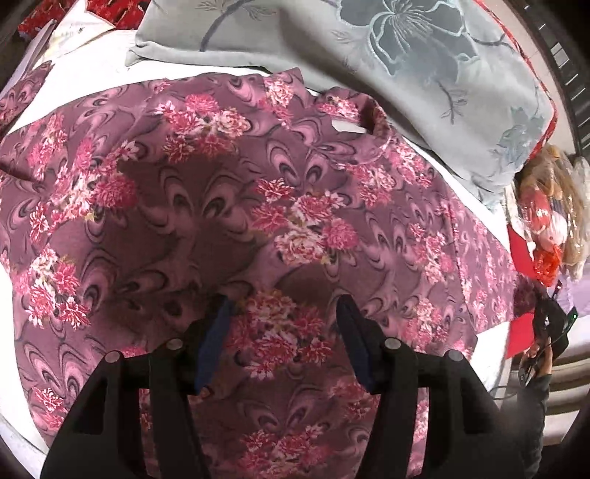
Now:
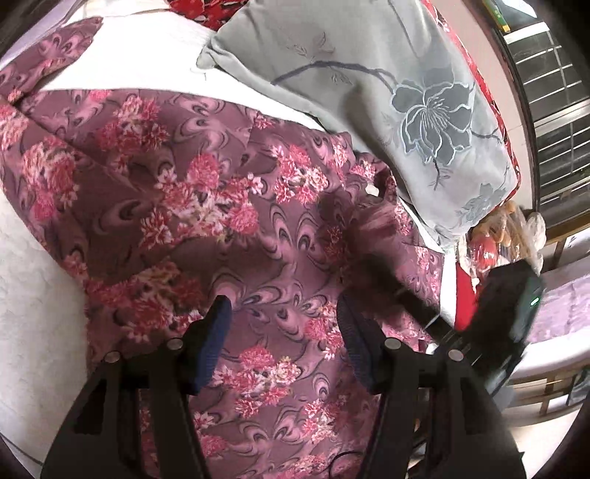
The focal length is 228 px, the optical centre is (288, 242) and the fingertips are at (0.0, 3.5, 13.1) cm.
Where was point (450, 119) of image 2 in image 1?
[432, 20]
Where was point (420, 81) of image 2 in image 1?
out of view
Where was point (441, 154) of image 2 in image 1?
[442, 70]
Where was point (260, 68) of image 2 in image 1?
[183, 41]
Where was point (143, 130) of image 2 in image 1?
[54, 139]
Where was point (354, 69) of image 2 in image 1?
out of view
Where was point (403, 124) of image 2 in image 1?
[372, 40]
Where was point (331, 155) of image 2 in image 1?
[263, 93]
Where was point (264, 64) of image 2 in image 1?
[185, 36]
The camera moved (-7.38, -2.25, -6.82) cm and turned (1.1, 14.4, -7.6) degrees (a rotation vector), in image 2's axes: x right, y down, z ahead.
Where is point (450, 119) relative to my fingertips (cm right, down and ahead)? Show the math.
Match in image 1: (432, 20)
Lens distortion: too large to triangulate
Estimated depth ≈ 18.8 cm
Right of the camera ≈ 19.2 cm
Down from the camera ≈ -14.6 cm
Offset = (right, down, depth) - fingertips = (19.2, -14.6, 18.8) - (0.0, 3.5, 13.1) = (19.2, -18.1, 5.7) cm
Would closing now pinch that exact spot? no
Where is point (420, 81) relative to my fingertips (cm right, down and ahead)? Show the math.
Match in image 1: out of view, so can't triangulate
Estimated depth ≈ 16.2 cm
Right of the camera ≈ 13.8 cm
Down from the camera ≈ -16.8 cm
Offset = (right, down, depth) - fingertips = (13.8, -16.8, 16.2) - (0.0, 3.5, 13.1) = (13.8, -20.3, 3.1) cm
Would closing now pinch that exact spot? no
